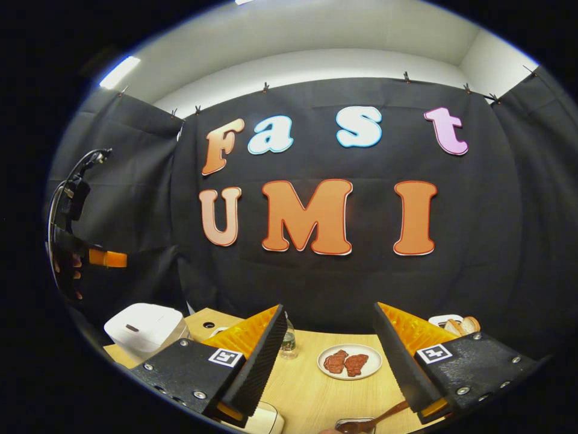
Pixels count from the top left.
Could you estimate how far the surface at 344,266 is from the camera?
Estimated at 705 millimetres.
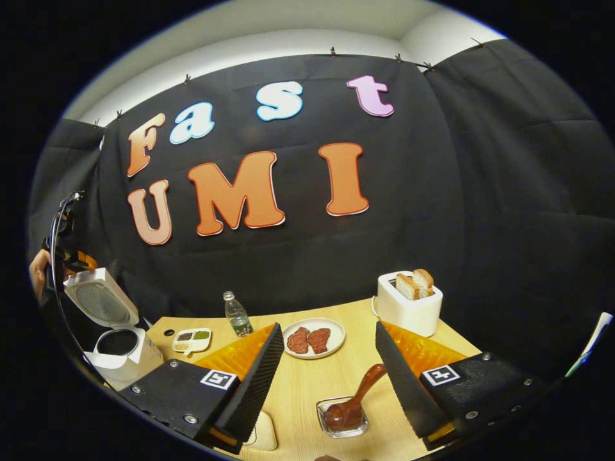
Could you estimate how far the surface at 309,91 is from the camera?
Estimated at 704 millimetres.
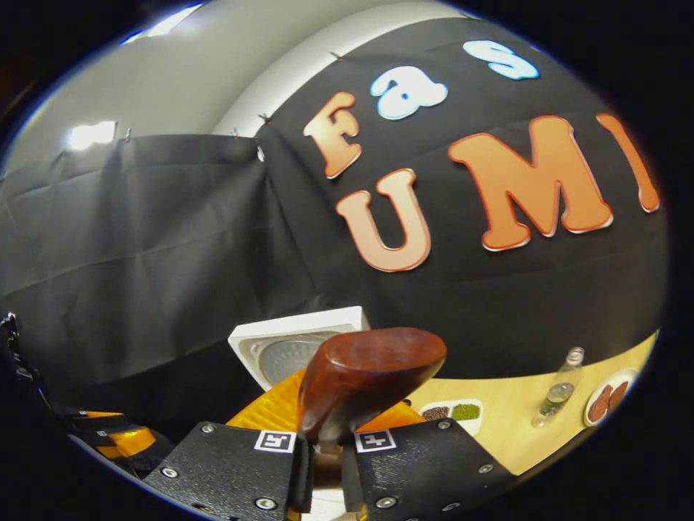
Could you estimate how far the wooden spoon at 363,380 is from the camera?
Estimated at 52 millimetres.
